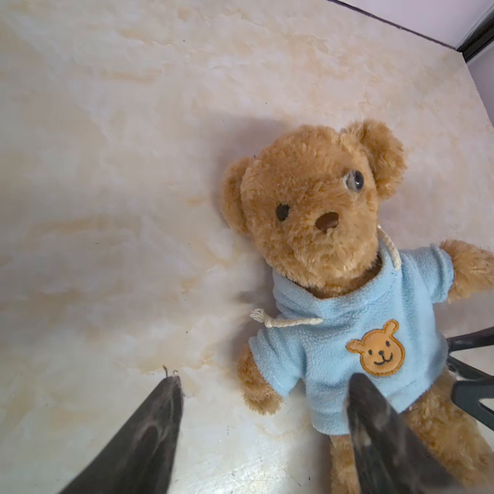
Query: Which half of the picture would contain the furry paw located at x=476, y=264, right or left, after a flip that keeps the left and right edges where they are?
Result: right
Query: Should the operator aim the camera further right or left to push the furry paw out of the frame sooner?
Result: left
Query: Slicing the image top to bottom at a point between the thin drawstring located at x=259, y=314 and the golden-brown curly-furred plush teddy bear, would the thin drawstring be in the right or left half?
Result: left
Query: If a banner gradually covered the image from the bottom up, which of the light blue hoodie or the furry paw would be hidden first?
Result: the light blue hoodie
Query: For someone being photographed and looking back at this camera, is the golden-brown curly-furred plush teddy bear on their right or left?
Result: left
